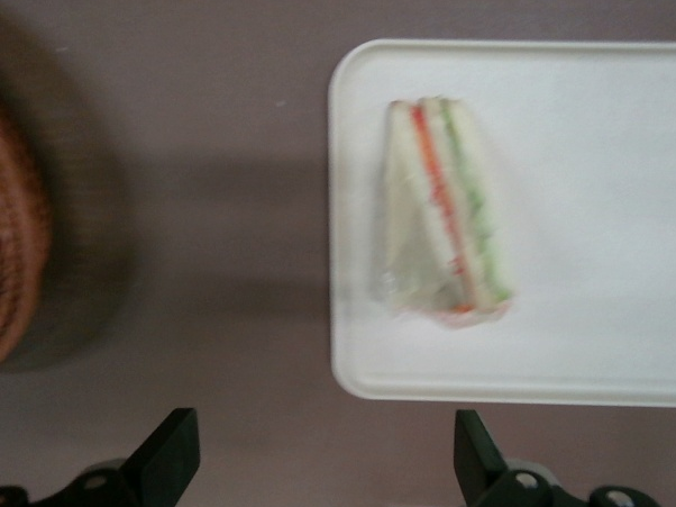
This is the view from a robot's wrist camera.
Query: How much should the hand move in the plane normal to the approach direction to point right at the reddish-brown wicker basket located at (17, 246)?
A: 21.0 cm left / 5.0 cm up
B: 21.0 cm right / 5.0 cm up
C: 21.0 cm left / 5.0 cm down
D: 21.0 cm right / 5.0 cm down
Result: A
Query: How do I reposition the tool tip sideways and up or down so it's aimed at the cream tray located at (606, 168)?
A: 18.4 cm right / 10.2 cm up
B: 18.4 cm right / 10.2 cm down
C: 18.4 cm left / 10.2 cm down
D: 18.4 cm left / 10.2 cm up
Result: A
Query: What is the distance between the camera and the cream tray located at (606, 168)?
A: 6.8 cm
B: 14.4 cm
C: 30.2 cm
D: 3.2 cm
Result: C
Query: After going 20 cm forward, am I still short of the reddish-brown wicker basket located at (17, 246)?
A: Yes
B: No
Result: B
